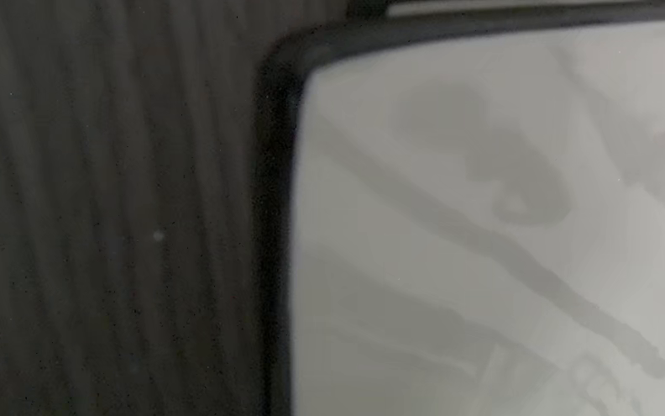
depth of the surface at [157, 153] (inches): 3.8
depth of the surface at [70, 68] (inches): 3.5
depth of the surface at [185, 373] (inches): 4.3
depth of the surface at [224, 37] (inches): 3.7
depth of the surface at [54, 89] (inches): 3.5
